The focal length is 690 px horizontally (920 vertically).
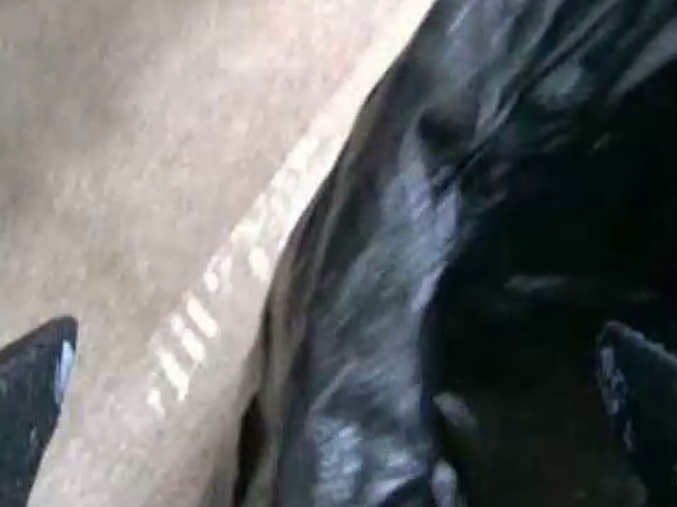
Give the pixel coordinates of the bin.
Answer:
(593, 116)

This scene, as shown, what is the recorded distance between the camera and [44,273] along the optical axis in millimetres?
348

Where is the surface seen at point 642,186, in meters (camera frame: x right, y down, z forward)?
(0.081, -0.013, 0.192)

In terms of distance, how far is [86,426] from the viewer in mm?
329

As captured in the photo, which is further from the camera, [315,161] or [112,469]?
[315,161]

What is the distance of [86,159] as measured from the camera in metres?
0.375

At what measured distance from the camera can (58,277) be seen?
0.350 metres

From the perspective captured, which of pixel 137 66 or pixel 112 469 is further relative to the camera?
pixel 137 66

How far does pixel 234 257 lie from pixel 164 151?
0.062 meters

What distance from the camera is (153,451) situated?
334 millimetres

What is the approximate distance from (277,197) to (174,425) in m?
0.118

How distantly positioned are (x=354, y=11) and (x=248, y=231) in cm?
14.4

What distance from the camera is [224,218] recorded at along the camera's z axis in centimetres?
38.8

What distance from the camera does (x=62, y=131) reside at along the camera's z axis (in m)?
0.375

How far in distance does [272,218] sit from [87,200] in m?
0.103

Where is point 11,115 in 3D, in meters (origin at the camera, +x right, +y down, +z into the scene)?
(-0.179, -0.057, 0.368)

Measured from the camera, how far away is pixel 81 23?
15.73 inches
